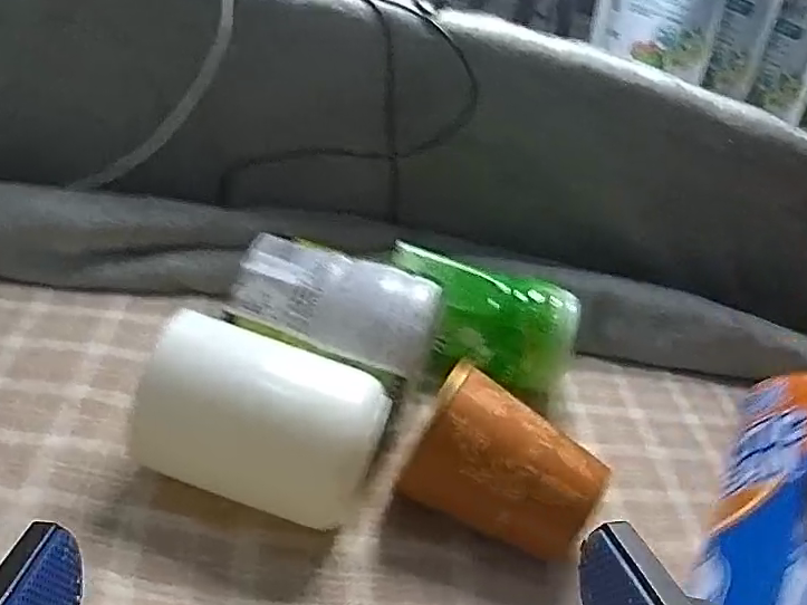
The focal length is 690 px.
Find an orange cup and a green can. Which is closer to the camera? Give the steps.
Orange cup: at (489, 462), depth ≈ 27.7 cm
Green can: at (508, 326), depth ≈ 38.1 cm
Depths: 27.7 < 38.1
Closer to the camera: orange cup
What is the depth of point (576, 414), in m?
0.40
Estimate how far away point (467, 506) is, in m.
0.28
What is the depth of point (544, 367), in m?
0.38
